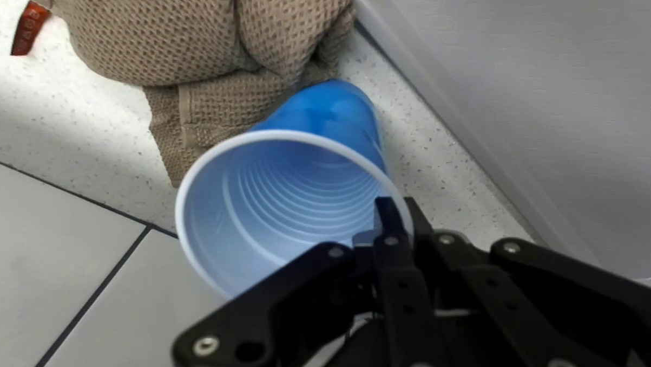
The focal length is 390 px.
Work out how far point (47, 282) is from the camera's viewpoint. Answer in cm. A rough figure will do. 28 cm
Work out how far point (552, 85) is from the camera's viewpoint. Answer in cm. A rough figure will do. 25 cm
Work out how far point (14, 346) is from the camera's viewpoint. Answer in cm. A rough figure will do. 24 cm
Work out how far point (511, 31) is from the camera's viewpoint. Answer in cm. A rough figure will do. 24 cm
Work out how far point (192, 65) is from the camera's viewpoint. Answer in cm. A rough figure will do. 24 cm
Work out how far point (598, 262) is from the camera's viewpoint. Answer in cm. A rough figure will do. 32 cm
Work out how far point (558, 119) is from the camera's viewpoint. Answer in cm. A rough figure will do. 26 cm
